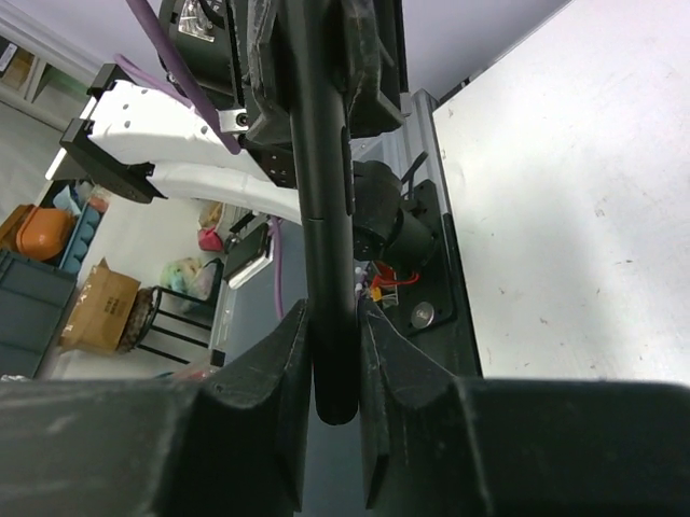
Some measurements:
Seen from the camera, pixel (674, 329) lies at a depth of 11.2 inches.
The z-distance from the camera to pixel (350, 123) is 5.4 inches.
The distance from pixel (674, 329) to pixel (268, 166) is 12.2 inches.
Comparing pixel (268, 166) with pixel (223, 180), the object at greater depth is pixel (223, 180).
The camera is separated from pixel (274, 228) by 32.3 inches.
In camera coordinates, pixel (114, 84) has a depth of 15.4 inches.
